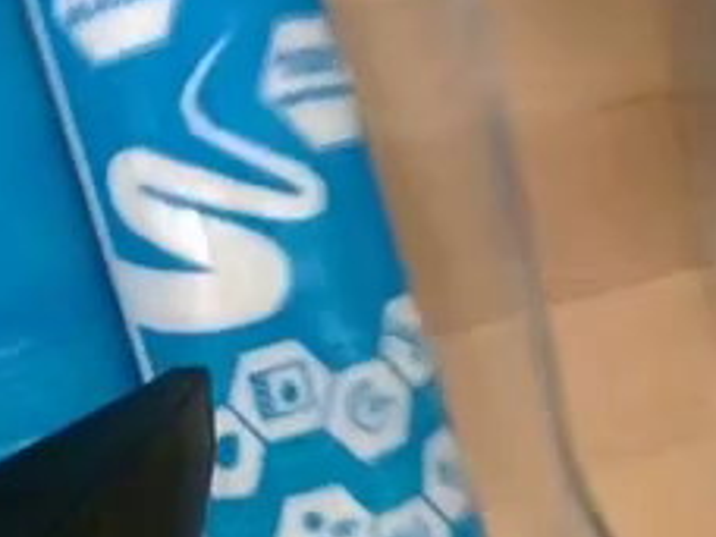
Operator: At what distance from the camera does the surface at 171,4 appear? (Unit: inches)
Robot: 5.7 in
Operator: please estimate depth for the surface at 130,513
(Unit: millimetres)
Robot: 82 mm
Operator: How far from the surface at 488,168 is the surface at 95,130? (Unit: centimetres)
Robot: 11.5 cm
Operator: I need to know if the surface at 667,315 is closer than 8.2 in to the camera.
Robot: no
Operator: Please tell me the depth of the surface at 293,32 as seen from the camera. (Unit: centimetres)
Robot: 15.0 cm
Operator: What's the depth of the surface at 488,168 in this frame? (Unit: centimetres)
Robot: 24.3 cm
